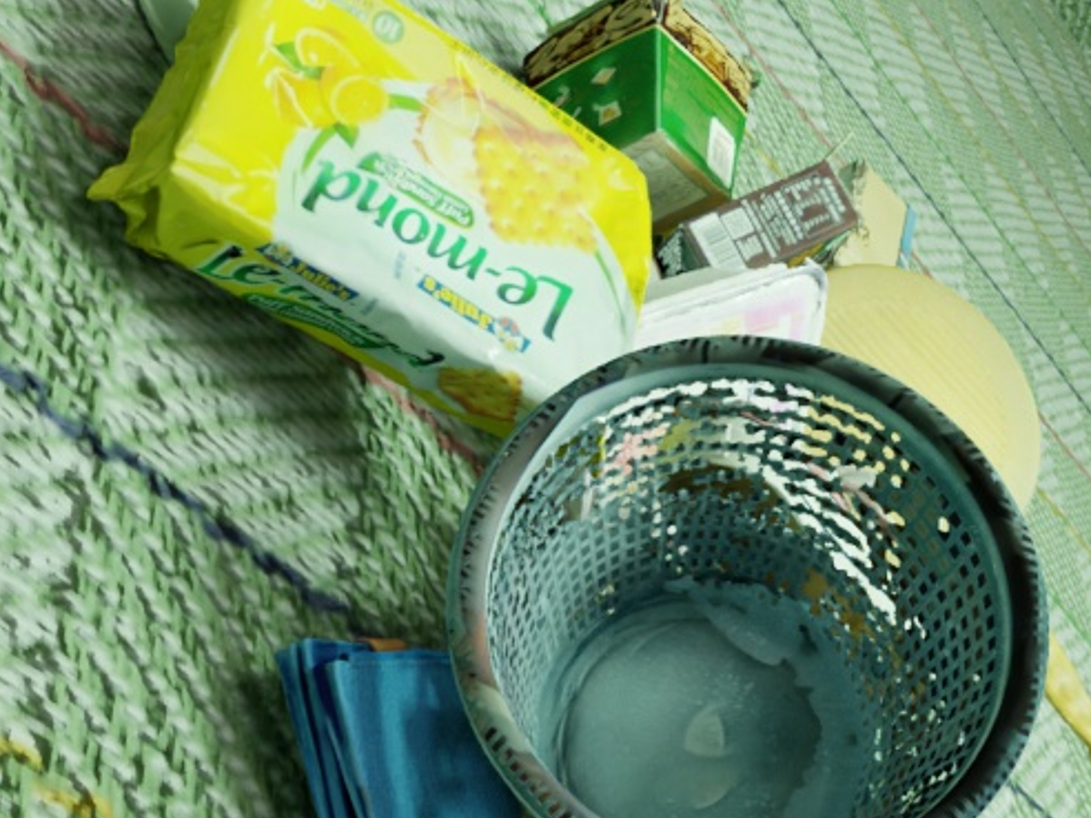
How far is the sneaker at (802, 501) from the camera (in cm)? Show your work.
Edge pixels: (812, 392), (813, 695)
Physical size across the line of sight ~ 14.7 cm
Size in pixels = sqrt((813 - 812)**2 + (695 - 392)**2) = 303 px
Focal length ~ 2030 px
Distance from the camera = focal length * physical size / size in pixels = 2030 * 14.7 / 303 = 98.5 cm
